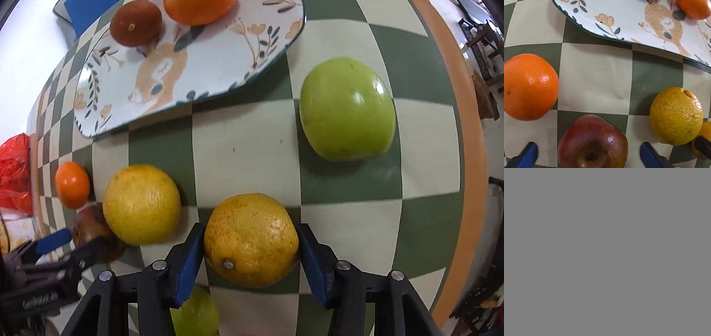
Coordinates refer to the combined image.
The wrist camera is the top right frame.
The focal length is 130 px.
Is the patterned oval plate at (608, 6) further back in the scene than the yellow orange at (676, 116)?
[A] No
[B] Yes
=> B
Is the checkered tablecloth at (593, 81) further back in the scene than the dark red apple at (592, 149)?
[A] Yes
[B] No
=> A
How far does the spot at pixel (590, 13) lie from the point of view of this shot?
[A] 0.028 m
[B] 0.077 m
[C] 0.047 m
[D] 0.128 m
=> D
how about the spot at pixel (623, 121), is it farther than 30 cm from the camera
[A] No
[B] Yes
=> A
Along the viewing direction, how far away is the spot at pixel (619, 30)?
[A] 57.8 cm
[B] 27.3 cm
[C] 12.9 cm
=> C
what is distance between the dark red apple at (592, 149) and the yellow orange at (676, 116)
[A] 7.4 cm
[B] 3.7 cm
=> A
